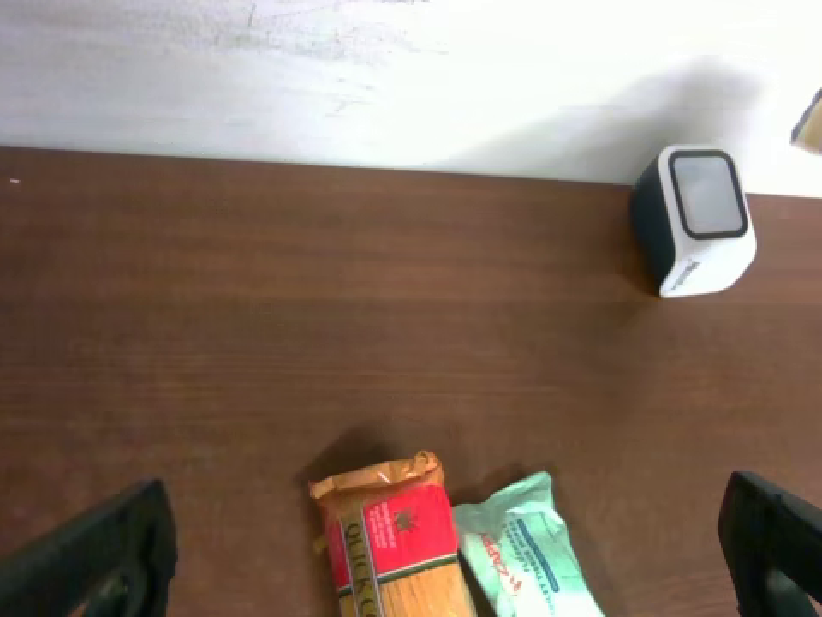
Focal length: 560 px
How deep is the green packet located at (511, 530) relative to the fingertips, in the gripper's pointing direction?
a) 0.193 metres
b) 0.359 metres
a)
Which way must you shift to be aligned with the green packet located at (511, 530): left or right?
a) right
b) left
a)
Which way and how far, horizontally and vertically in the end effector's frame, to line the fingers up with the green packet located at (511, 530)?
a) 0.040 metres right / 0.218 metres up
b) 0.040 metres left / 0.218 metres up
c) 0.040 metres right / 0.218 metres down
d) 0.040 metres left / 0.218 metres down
c)
